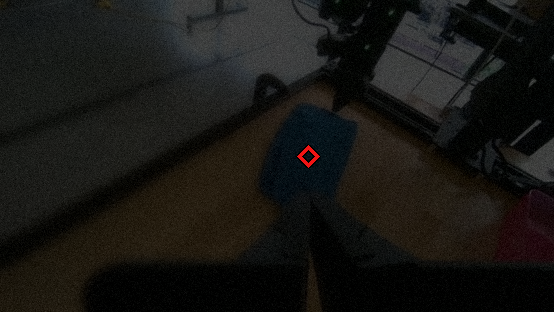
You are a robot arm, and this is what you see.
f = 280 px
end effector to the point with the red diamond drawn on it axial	38.0 cm
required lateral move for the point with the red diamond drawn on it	Right
